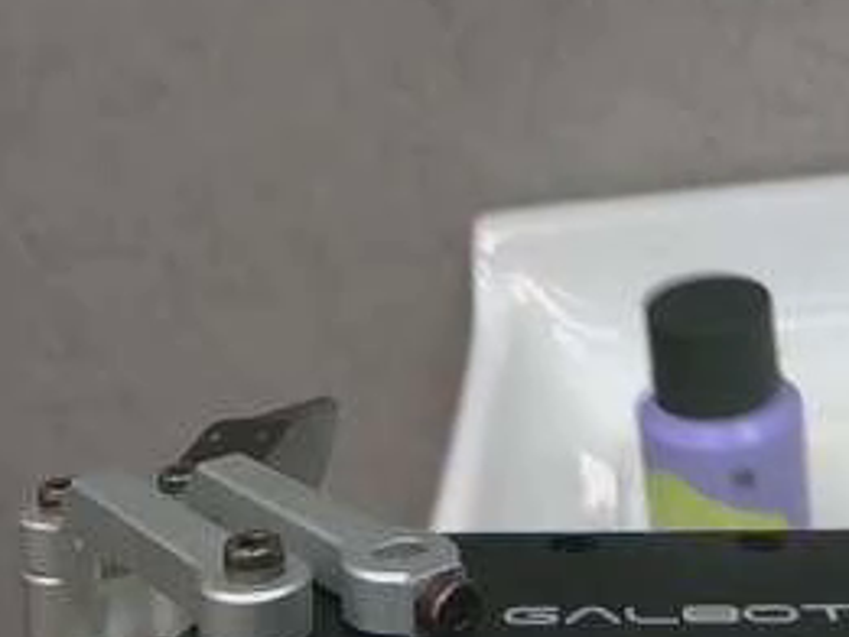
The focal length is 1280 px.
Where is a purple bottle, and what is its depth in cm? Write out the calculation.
Position in the image: (720, 417)
Endpoints: (638, 409), (797, 399)
Span in the image = sqrt((797 - 638)**2 + (409 - 399)**2) = 159 px
True span ~ 4.0 cm
Distance = focal length * true span / span in the image = 1280 * 4.0 / 159 = 32.2 cm
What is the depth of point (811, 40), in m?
0.533
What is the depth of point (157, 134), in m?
0.553
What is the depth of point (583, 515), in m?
0.465
